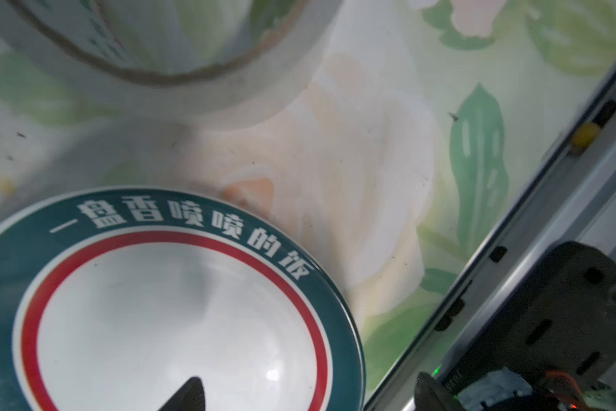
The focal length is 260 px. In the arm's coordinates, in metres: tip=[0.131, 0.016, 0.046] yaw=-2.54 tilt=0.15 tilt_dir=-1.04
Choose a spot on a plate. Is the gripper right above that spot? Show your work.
Plate: at (124, 291)
Going straight down, the gripper lands at: (300, 330)
Offset right in the picture: about -0.082 m
Offset up in the picture: about 0.019 m
Picture right, in the arm's axes = (cos(yaw), sin(yaw)) = (cos(-2.54), sin(-2.54)) = (-0.824, -0.566)
Picture up, in the arm's axes = (-sin(yaw), cos(yaw)) = (0.566, -0.824)
Move = offset right * picture right + offset up * picture up = -0.082 * (-0.824, -0.566) + 0.019 * (0.566, -0.824) = (0.078, 0.031) m
Target = tip + move = (0.131, 0.016) + (0.078, 0.031) = (0.209, 0.047) m
Distance to move = sqrt(0.078^2 + 0.031^2) = 0.084 m
Lined up (within 0.02 m)? 0.084 >= 0.02, so no
